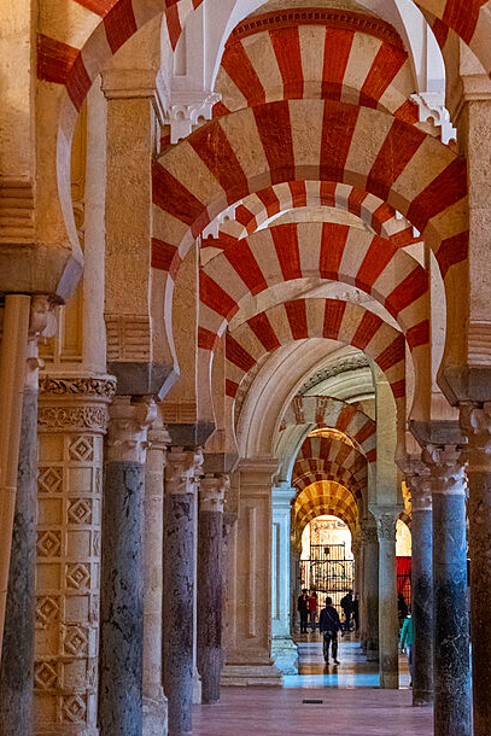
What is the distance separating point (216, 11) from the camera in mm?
12182

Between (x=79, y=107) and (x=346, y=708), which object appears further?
(x=346, y=708)

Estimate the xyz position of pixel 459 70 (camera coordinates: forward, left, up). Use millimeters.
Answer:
(9063, -1340, 1864)

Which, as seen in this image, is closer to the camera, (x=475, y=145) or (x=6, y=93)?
(x=6, y=93)

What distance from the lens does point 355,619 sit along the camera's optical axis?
38.6 m

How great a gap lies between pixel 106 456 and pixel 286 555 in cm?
1129

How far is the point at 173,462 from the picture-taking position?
11.9 metres

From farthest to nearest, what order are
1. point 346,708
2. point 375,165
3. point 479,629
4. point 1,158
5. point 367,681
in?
point 367,681 → point 346,708 → point 375,165 → point 479,629 → point 1,158

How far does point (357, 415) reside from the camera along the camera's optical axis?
26.9 m

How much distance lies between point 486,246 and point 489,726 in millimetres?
2820

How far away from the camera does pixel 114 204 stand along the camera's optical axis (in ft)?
30.2

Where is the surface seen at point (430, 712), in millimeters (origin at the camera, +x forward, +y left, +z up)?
(14438, -1797, -3343)

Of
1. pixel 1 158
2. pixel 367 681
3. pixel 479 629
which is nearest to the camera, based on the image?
pixel 1 158

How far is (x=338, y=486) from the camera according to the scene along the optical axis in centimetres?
4029

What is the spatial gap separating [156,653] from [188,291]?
292cm

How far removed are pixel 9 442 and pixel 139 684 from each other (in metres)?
3.73

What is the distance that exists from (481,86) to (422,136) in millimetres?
1034

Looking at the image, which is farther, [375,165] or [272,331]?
[272,331]

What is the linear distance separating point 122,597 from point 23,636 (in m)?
3.11

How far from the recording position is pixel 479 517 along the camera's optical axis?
8744mm

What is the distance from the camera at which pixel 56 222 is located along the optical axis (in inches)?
229

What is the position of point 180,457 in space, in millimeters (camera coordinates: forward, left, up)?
(11938, 528, -726)

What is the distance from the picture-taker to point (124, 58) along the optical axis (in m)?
9.45
